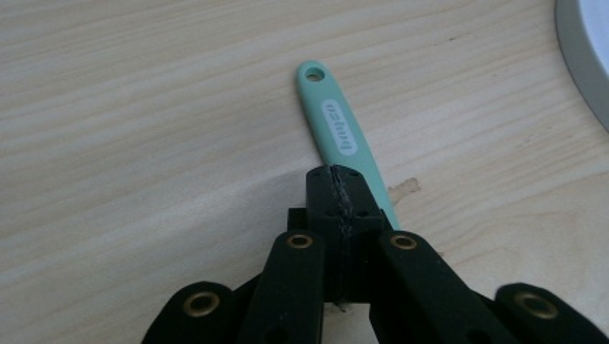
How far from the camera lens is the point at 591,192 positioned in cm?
12.4

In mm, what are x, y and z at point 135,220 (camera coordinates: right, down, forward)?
(-60, 17, 111)

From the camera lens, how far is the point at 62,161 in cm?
11.7

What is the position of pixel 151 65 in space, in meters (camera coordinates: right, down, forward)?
(-0.066, -0.046, 0.133)

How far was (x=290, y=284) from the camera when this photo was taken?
0.191ft

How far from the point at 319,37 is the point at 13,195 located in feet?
0.446

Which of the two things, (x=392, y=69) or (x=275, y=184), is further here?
(x=392, y=69)

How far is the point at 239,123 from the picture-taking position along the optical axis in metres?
0.126

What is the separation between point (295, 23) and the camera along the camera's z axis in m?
0.146

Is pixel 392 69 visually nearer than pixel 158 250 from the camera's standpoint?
No

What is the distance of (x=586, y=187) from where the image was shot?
12.5cm

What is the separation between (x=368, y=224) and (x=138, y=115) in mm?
102

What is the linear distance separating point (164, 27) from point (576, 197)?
0.620 feet

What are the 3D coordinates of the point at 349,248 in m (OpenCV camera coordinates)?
(0.011, 0.019, 0.077)

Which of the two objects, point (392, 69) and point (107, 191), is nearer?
point (107, 191)

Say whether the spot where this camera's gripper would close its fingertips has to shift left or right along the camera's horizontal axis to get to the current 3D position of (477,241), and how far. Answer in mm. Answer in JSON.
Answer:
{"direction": "right", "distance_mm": 54}

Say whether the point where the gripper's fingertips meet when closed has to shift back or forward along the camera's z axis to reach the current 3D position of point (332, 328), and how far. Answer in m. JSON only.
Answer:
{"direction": "back", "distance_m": 0.020}

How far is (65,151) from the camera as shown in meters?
0.118

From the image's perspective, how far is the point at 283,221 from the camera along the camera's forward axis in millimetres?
113

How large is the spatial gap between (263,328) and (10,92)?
0.483ft

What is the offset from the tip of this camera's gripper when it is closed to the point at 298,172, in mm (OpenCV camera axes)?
(-12, -7, 7)

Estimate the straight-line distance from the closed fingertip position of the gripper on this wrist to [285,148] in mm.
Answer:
26

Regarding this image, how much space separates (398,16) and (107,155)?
144 millimetres

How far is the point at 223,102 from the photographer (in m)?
0.129

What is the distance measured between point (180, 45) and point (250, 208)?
0.270 feet
